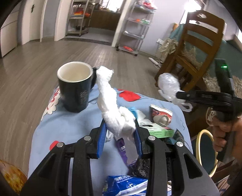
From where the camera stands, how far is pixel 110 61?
3.259 ft

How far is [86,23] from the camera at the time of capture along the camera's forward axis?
5.515 feet

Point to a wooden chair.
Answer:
(195, 49)

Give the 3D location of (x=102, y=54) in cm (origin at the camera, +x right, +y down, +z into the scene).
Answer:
(-22.8, -57.7, 108.6)

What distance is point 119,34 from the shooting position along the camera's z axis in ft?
4.05

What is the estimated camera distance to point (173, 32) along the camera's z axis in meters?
0.62

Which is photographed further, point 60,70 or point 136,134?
point 60,70

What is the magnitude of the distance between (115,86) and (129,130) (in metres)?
0.64

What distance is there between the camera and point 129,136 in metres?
0.10

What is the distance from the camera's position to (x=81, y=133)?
20.1cm

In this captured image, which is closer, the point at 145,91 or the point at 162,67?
the point at 145,91

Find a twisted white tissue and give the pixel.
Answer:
(109, 104)

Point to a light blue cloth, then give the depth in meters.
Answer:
(63, 128), 0.191 meters

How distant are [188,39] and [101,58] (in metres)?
0.94

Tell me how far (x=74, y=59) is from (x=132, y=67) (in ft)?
2.21

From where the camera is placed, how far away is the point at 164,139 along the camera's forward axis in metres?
0.19

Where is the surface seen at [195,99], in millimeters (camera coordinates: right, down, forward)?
(147, 1, 138)

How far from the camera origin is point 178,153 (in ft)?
0.17

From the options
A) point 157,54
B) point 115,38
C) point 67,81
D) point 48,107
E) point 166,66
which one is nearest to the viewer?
point 67,81

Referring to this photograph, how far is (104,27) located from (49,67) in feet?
9.11
